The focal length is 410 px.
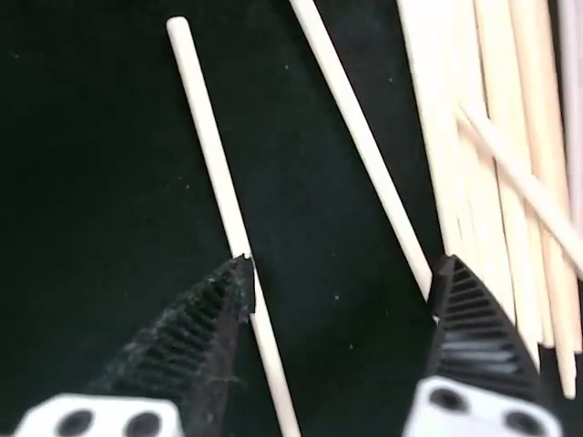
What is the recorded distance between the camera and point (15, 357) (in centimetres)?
12.5

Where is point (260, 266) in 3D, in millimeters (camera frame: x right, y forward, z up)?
(-8, 133, -17)

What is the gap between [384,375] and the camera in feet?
0.49

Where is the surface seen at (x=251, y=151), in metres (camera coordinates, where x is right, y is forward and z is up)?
(-0.010, 0.124, 0.018)

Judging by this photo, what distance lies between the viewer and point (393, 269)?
141mm

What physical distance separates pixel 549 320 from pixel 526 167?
0.06m

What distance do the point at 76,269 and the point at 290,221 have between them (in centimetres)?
6.6

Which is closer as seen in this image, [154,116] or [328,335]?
[154,116]

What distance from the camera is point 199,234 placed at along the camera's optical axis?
0.418 ft

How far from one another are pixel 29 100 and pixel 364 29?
0.10 metres

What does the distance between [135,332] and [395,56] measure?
0.12 metres

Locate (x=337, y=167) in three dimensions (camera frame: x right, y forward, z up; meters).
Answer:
(0.016, 0.130, 0.014)

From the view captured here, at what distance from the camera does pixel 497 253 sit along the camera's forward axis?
14.4cm

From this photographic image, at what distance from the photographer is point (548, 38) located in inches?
4.96

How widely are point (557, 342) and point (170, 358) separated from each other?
0.15 metres

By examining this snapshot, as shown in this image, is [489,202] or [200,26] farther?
[489,202]

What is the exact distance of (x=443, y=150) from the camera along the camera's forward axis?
0.430 ft

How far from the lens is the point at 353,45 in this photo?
4.80 inches

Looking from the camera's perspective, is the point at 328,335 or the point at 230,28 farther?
the point at 328,335

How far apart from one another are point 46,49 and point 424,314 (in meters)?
0.14

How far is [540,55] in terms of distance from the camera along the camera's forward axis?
0.13 m
